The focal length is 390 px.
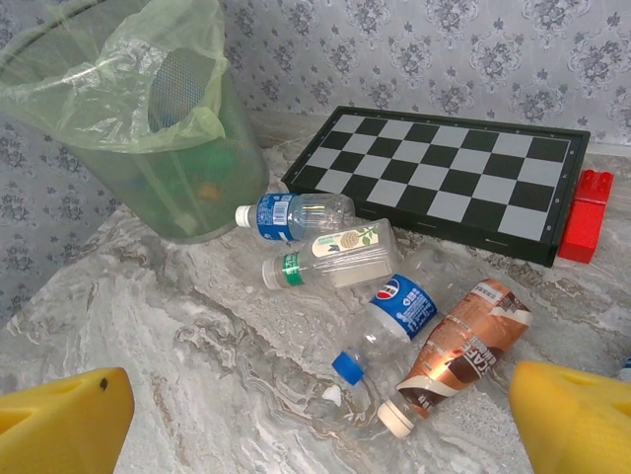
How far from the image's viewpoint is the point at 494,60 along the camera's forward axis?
506mm

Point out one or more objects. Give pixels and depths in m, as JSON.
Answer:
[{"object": "checkerboard", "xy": [449, 179], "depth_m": 0.477}, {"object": "red block", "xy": [587, 212], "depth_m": 0.408}]

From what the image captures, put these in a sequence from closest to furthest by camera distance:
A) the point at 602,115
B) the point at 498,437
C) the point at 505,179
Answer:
1. the point at 498,437
2. the point at 505,179
3. the point at 602,115

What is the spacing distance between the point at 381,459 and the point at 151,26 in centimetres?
44.8

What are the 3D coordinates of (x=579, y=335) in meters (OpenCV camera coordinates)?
(0.251, 0.093, 0.365)

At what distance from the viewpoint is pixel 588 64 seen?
1.501 feet

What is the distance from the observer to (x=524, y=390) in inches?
3.46

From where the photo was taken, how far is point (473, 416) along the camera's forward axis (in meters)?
0.35

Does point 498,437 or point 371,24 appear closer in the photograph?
point 498,437

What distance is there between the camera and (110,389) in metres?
0.09

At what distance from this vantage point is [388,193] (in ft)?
1.60

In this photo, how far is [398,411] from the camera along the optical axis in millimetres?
337

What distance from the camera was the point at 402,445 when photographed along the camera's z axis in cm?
34.8

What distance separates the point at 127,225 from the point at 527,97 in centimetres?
65.5

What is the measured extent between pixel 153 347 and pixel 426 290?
0.35 meters

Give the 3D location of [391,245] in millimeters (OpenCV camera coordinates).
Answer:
(81, 9, 416)

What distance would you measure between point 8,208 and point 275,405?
0.54 meters

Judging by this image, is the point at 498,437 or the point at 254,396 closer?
the point at 498,437
